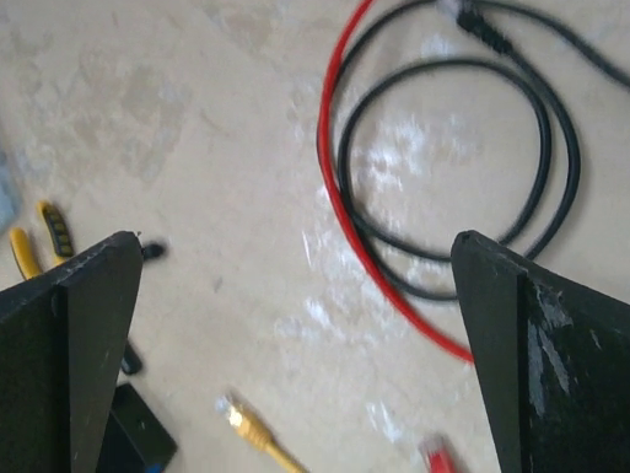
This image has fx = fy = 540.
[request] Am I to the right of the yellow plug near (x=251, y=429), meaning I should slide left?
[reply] yes
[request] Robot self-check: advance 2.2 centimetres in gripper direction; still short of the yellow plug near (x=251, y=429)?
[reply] yes
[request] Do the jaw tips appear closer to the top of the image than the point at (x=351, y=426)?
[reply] yes
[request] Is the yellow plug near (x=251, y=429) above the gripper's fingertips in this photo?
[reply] no
